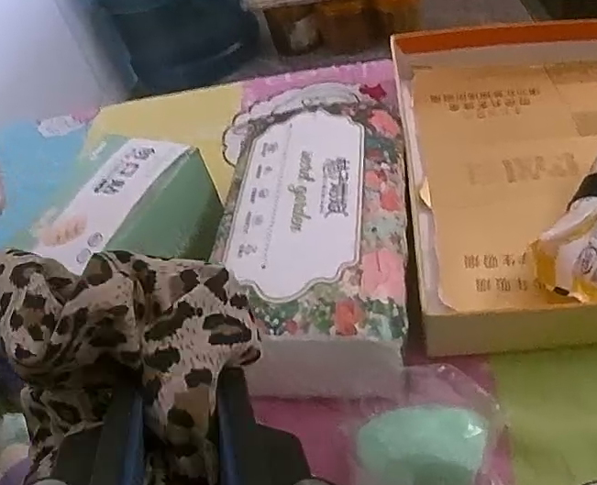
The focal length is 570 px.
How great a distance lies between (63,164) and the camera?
1.349 feet

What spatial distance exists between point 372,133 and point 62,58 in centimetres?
73.7

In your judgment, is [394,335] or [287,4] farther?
[287,4]

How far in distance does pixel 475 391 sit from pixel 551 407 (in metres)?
0.036

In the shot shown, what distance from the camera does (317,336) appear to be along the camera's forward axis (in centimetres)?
20.2

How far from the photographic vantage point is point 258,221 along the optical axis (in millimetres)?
241

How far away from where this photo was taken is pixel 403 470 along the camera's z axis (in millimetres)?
186

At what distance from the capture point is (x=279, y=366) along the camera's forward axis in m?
0.221

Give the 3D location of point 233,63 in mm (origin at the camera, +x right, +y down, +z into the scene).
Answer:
(-115, -337, 1021)

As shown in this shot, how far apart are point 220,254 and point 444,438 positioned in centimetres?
11.9

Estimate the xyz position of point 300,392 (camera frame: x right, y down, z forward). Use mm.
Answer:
(2, 64, 237)

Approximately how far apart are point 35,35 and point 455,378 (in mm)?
791

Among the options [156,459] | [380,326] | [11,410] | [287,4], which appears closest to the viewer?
[156,459]

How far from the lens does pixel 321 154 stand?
260 millimetres

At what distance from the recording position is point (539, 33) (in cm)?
35.4

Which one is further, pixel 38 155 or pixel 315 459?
pixel 38 155

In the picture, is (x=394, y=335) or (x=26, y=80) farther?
(x=26, y=80)

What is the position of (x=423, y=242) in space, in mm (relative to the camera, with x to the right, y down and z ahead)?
(60, 0, 264)

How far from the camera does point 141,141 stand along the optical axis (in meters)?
0.289

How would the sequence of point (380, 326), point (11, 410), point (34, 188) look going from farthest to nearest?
point (34, 188) → point (11, 410) → point (380, 326)

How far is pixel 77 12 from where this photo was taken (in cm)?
87.8

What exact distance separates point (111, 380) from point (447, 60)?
1.112ft

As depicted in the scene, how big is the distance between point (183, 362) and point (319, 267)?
112mm
